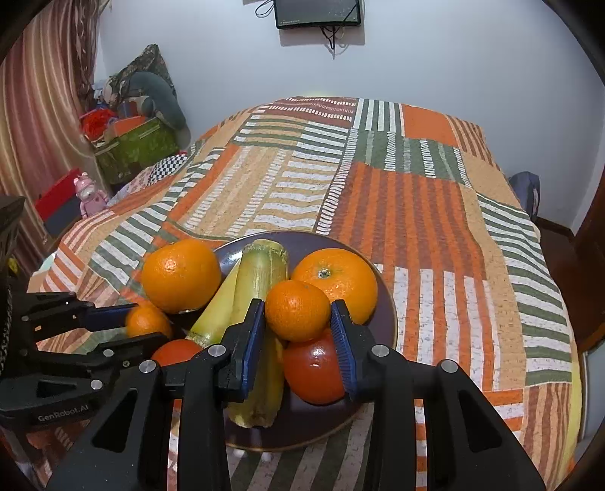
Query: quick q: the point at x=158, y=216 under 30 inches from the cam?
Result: yes
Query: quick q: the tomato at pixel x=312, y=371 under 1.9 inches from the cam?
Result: no
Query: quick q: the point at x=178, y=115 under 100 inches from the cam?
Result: yes
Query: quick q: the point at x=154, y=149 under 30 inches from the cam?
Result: no
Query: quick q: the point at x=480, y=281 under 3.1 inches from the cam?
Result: no
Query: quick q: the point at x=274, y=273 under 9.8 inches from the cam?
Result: yes
